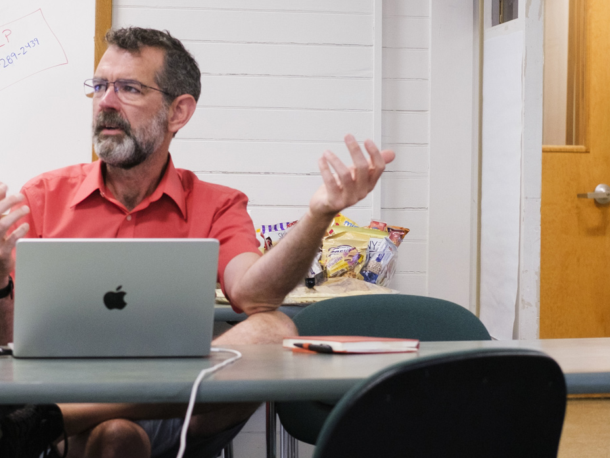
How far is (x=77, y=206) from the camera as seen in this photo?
9.88ft

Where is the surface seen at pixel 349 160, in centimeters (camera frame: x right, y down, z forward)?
(13, -20, 396)

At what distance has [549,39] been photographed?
22.5ft

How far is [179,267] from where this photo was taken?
214 cm

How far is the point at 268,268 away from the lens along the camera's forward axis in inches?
108

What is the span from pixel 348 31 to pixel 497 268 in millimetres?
807

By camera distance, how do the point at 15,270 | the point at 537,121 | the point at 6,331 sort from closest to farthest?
the point at 15,270 → the point at 6,331 → the point at 537,121

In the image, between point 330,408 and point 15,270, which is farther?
point 330,408

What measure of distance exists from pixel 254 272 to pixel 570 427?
3.60 metres

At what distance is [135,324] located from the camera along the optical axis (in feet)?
7.20

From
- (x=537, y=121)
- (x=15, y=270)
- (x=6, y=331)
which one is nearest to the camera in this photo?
(x=15, y=270)

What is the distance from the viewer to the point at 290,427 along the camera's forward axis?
304 cm

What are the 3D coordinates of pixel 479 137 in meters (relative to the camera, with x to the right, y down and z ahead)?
(0.52, -0.27, 4.13)

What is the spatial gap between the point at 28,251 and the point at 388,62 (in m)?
2.19

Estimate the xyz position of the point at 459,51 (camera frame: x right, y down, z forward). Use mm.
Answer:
(459, -527, 4108)

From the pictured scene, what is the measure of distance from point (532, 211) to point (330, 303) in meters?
0.96

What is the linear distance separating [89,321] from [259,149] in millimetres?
1785

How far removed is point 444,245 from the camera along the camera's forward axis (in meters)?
4.12

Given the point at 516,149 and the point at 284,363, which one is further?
the point at 516,149

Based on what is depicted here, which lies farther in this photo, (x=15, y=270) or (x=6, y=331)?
(x=6, y=331)

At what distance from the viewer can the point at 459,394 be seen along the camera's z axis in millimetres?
1813

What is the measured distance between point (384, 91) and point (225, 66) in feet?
1.60

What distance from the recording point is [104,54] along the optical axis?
339 cm
